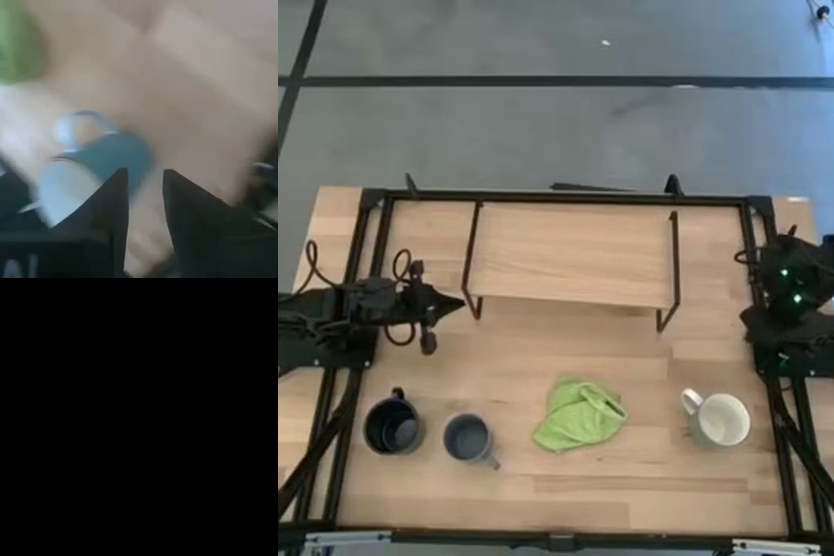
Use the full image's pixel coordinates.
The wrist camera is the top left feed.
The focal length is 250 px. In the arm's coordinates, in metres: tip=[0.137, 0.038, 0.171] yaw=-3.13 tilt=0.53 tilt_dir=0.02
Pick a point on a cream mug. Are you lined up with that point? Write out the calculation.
Cream mug: at (90, 170)
Going straight down, the gripper lands at: (227, 103)
Offset right in the picture ≈ -0.088 m
Offset up in the picture ≈ -0.047 m
Picture right, in the arm's axes = (cos(yaw), sin(yaw)) = (cos(-3.13), sin(-3.13)) = (-1.000, -0.012)
Picture up, in the arm's axes = (-sin(yaw), cos(yaw)) = (0.012, -1.000)
Move = offset right × picture right + offset up × picture up = -0.088 × (-1.000, -0.012) + (-0.047) × (0.012, -1.000) = (0.087, 0.048) m
Goal = tip + move = (0.137, 0.038) + (0.087, 0.048) = (0.224, 0.086) m
Length of the move = √(0.087² + 0.048²) = 0.099 m
Lined up (within 0.02 m)? 0.099 ≥ 0.02, so no
